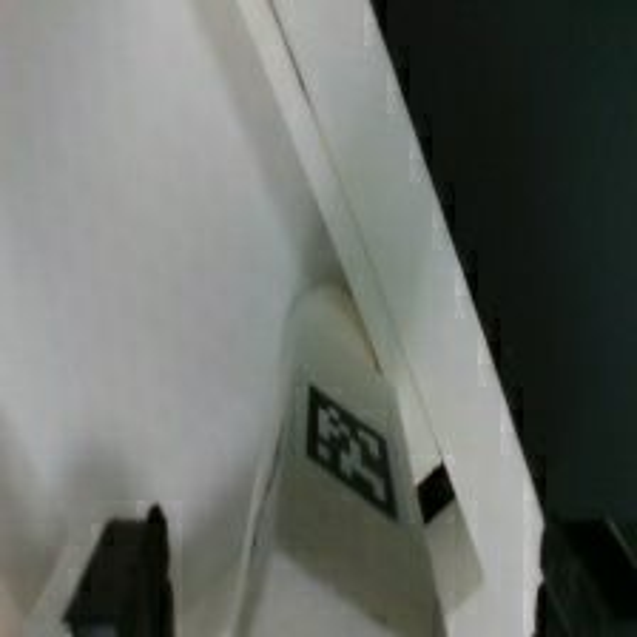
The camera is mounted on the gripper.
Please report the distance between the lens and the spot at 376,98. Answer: 117 mm.
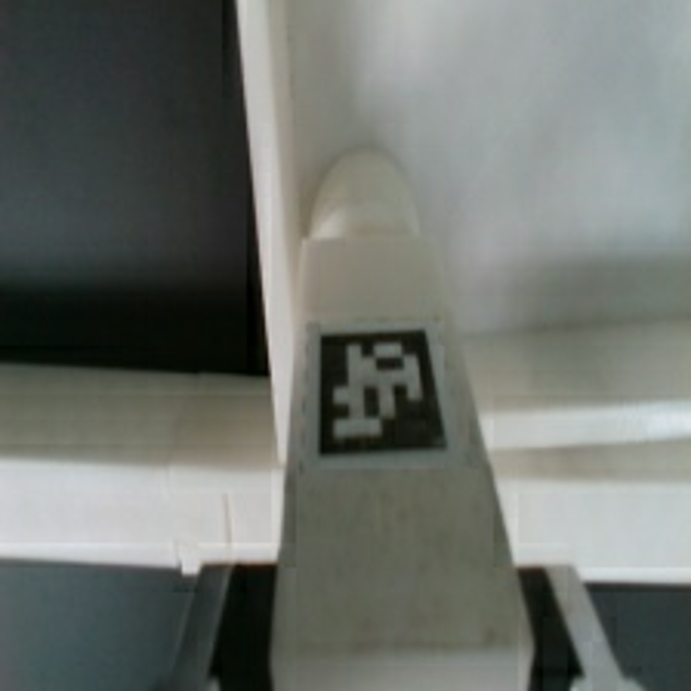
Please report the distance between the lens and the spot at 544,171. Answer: 140 mm.
